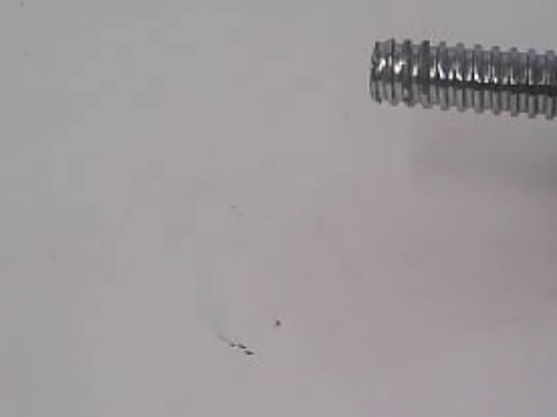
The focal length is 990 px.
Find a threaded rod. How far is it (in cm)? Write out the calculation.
Position in the image: (420, 75)
Opposite edges: (478, 108), (483, 48)
Apparent size = sqrt((483 - 478)^2 + (108 - 48)^2) = 60 px
True size ≈ 2.1 cm
Distance = focal length * true size / apparent size = 990 * 2.1 / 60 = 34.6 cm
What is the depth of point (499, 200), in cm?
37.8
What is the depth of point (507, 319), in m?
0.331
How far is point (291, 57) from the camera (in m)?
0.457
